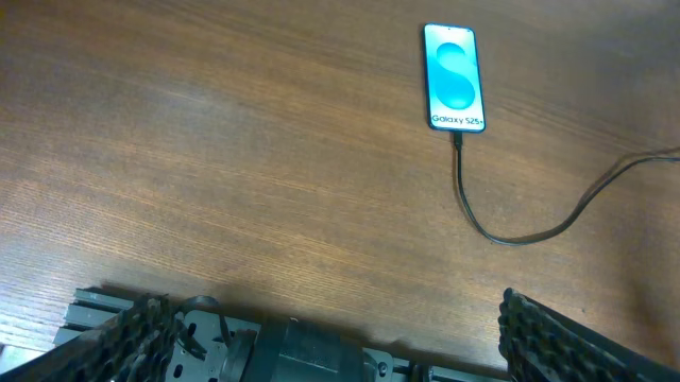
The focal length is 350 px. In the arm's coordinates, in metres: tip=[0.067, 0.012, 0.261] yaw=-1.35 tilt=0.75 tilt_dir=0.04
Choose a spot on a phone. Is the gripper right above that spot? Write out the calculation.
Phone: pixel (452, 65)
Spot straight below the gripper: (294, 296)
Gap right in the picture ≈ 0.194 m
Gap up in the picture ≈ 0.298 m
Picture right, in the arm's axes = (cos(yaw), sin(yaw)) = (cos(-1.35), sin(-1.35)) = (0.219, -0.976)
Picture up, in the arm's axes = (-sin(yaw), cos(yaw)) = (0.976, 0.219)
Move = gap right * picture right + gap up * picture up = 0.194 * (0.219, -0.976) + 0.298 * (0.976, 0.219) = (0.333, -0.124) m
Target = tip + move = (0.067, 0.012) + (0.333, -0.124) = (0.400, -0.112) m
Distance to move = sqrt(0.333^2 + (-0.124)^2) = 0.355 m
Lined up (within 0.02 m)? 0.355 >= 0.02, so no
